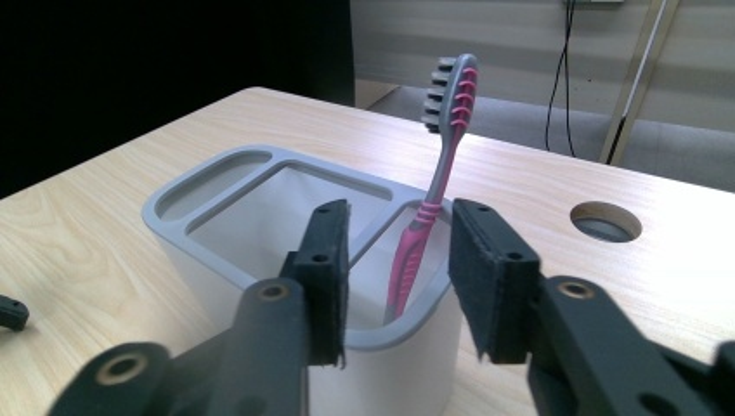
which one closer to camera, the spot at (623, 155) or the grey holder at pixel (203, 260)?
I'd say the grey holder at pixel (203, 260).
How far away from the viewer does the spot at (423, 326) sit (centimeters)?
It's 11.7 cm away.
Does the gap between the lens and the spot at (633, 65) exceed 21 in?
yes
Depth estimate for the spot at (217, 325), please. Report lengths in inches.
The camera is 8.4 in from the spot at (217, 325).
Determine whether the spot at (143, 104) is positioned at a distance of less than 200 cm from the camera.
yes
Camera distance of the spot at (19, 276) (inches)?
It's about 12.7 in away.
